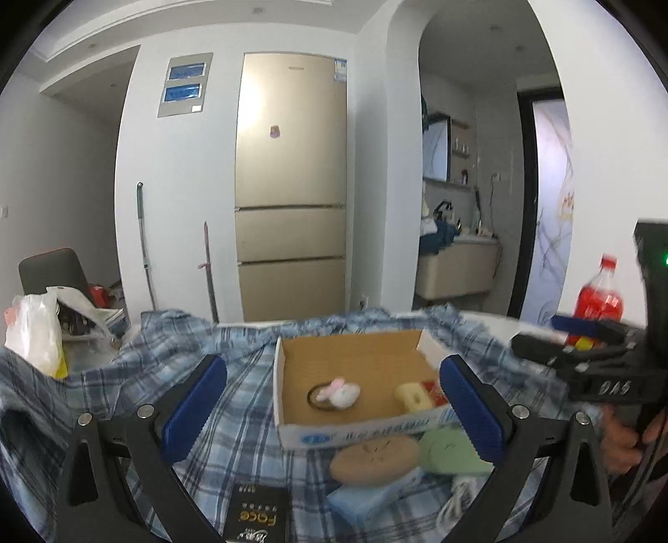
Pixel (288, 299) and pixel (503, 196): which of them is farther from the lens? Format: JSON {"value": "pixel (503, 196)"}
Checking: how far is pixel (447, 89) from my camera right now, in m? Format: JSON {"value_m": 1.65}
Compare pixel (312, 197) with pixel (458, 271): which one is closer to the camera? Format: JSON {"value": "pixel (312, 197)"}
